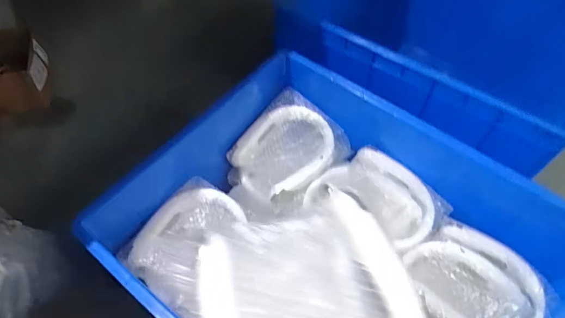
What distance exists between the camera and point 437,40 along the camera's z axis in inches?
60.62

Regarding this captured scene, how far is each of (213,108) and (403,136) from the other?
0.377m

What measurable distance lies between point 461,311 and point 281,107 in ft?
1.721

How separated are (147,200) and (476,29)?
127.9cm

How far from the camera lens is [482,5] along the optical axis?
4.396ft

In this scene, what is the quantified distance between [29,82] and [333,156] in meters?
0.929

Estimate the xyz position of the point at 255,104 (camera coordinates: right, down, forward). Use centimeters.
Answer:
(-6.0, -11.9, 87.9)

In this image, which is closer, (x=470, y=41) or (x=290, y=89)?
(x=290, y=89)

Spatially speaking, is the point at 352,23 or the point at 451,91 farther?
the point at 352,23

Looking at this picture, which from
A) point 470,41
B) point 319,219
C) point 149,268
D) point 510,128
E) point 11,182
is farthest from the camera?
point 470,41

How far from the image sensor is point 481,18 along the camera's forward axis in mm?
1369

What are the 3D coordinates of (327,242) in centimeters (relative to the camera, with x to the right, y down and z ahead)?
(4.1, 7.6, 36.7)

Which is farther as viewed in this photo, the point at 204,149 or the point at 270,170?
the point at 270,170

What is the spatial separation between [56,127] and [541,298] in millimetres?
1270

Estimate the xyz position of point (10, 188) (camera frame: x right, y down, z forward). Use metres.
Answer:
(-0.770, 0.082, 1.131)

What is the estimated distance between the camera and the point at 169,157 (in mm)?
703

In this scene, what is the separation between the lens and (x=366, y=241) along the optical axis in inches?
14.48

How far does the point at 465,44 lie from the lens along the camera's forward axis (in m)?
1.447

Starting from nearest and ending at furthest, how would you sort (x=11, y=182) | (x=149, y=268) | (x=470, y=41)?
(x=149, y=268) < (x=11, y=182) < (x=470, y=41)

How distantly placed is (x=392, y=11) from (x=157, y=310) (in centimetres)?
135.2

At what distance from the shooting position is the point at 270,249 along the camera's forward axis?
14.68 inches

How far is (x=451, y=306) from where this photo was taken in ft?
2.186

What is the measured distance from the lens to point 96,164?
1201 millimetres
